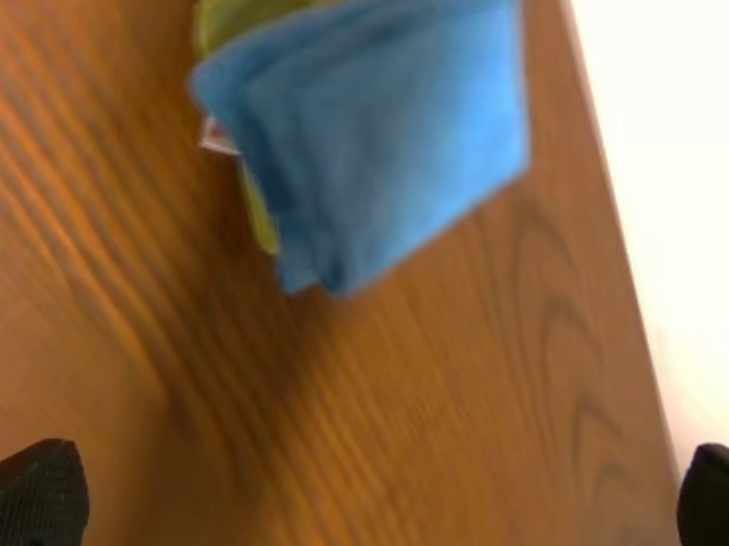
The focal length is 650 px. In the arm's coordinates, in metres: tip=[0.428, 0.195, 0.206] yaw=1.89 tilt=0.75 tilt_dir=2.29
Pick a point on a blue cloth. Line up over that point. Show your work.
Blue cloth: at (361, 94)
Where the gripper would land: (23, 252)
Gap right in the image: about 0.113 m
Gap up in the image: about 0.063 m
Image right, in the arm's axes = (cos(yaw), sin(yaw)) = (cos(1.89), sin(1.89)) = (-0.314, 0.949)
Image up, in the arm's axes = (-sin(yaw), cos(yaw)) = (-0.949, -0.314)
Move = gap right * image right + gap up * image up = 0.113 * (-0.314, 0.949) + 0.063 * (-0.949, -0.314) = (-0.095, 0.087) m
New position = tip + move = (0.428, 0.195) + (-0.095, 0.087) = (0.333, 0.282) m
Distance to move = sqrt((-0.095)^2 + 0.087^2) = 0.129 m
Lined up to begin with (within 0.02 m)? 0.129 >= 0.02, so no
